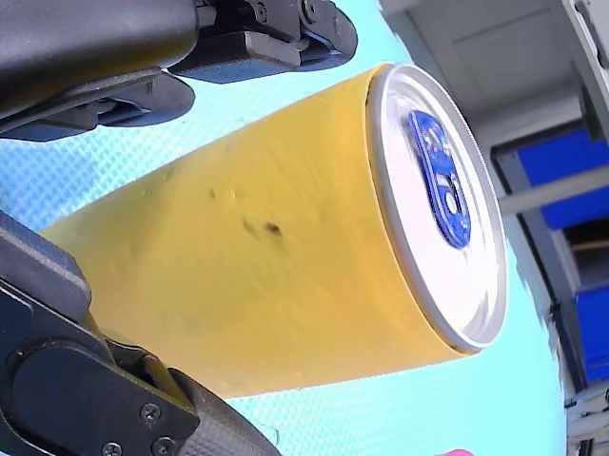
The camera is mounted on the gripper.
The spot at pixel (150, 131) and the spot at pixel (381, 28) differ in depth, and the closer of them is the spot at pixel (150, 131).
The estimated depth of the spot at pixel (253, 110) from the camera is 0.352 metres.
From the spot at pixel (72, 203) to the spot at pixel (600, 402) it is 2.238 metres.
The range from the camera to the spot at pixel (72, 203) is 0.249 metres.
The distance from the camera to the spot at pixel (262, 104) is 0.359 metres.
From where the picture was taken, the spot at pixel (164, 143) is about 0.295 metres away.
